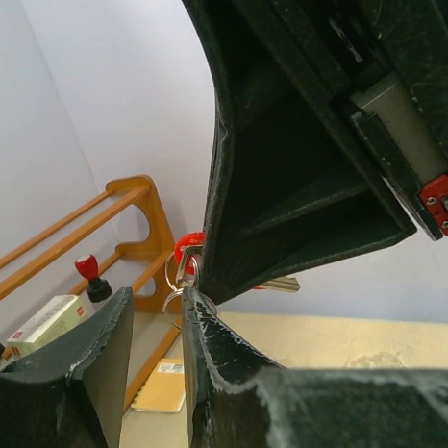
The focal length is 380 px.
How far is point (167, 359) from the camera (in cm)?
66.9
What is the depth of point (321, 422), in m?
0.030
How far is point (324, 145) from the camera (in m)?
0.108
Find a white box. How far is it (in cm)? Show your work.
Location: (64, 311)
Edge pixels: (9, 346), (82, 300)
Span in the image = √((82 − 9)² + (346 − 300)²) = 86 px
True span ≈ 12.2 cm
Depth = focal length × true span / span in the image = 380 × 12.2 / 86 = 53.9 cm
